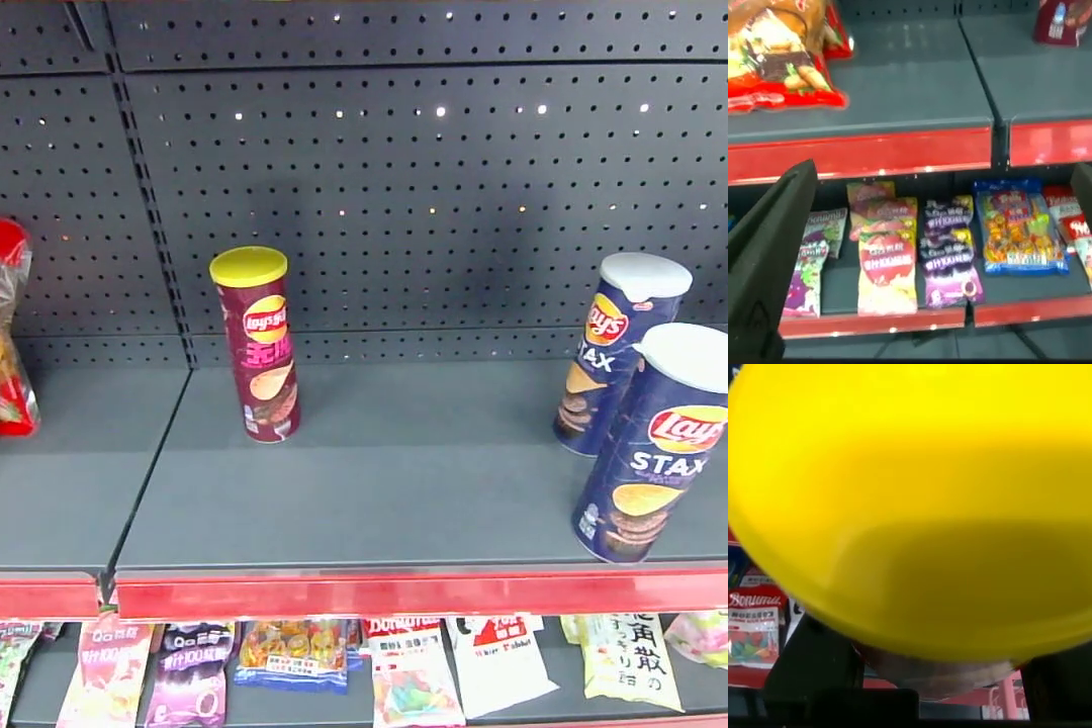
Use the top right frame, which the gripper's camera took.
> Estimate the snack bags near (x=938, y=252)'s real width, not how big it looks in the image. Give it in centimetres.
10.9 centimetres
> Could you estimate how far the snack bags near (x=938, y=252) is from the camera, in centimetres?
66.7 centimetres
